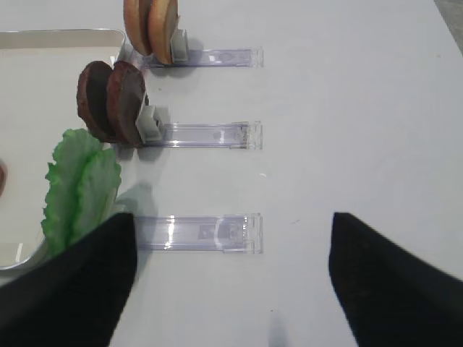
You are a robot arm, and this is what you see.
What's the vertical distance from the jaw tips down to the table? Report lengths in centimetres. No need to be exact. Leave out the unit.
21
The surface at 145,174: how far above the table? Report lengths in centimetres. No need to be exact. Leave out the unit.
0
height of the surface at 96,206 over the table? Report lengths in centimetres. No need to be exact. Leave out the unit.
7
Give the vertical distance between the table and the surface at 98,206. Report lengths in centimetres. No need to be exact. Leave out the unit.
6
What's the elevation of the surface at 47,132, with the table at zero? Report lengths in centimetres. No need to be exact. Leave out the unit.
0
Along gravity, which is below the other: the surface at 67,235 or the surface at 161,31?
surface at 161,31
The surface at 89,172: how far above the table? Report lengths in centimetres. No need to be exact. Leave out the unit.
10
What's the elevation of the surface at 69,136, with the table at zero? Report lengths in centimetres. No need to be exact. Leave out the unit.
12
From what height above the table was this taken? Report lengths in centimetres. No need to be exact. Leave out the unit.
32
